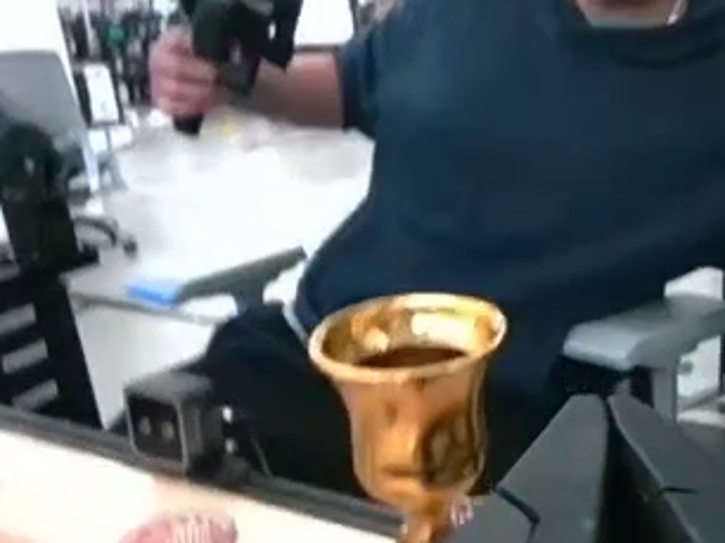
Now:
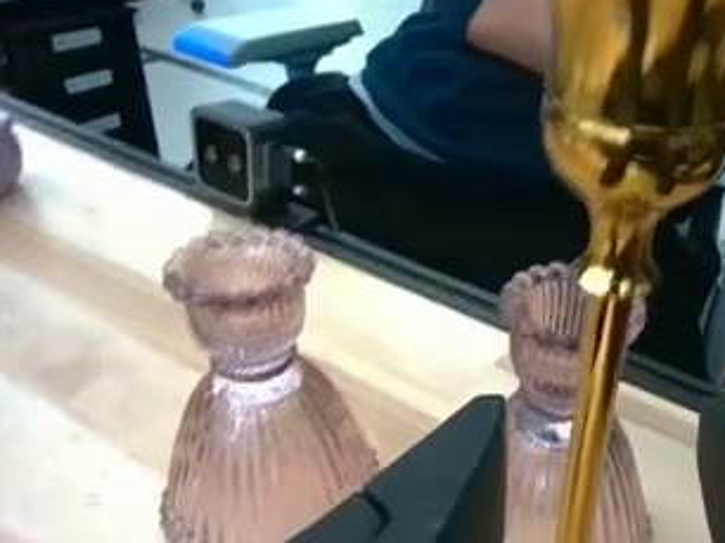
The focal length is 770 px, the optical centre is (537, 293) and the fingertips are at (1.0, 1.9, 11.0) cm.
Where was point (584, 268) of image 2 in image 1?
out of view
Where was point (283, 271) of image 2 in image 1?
out of view
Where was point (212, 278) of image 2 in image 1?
out of view
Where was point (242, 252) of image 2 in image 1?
[171, 539]
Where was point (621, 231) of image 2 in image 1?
[426, 525]
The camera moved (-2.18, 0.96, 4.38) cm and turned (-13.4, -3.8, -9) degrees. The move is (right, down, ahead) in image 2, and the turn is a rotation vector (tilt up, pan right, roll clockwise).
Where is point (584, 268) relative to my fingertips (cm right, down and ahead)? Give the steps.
Same point in image 1: out of view, so can't triangulate
Estimated depth ≈ 10.7 cm
Right of the camera = (x - centre x) × depth / focal length = (584 - 537) × 10.7 / 770 = 0.7 cm
Down from the camera = (y - centre y) × depth / focal length = (268 - 293) × 10.7 / 770 = -0.3 cm
From the fingertips = (right, down, depth) - fingertips = (0.7, -0.3, 10.7) - (1.0, 1.9, 11.0) = (-0.3, -2.2, -0.3) cm
Would closing now pinch that exact spot? no
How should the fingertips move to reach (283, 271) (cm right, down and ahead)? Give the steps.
Same point in image 1: out of view, so can't triangulate
Estimated depth ≈ 19.8 cm
Right of the camera = (x - centre x) × depth / focal length = (283 - 537) × 19.8 / 770 = -6.5 cm
Down from the camera = (y - centre y) × depth / focal length = (271 - 293) × 19.8 / 770 = -0.6 cm
From the fingertips = (right, down, depth) - fingertips = (-6.5, -0.6, 19.8) - (1.0, 1.9, 11.0) = (-7.5, -2.5, 8.8) cm
Would closing now pinch that exact spot? no
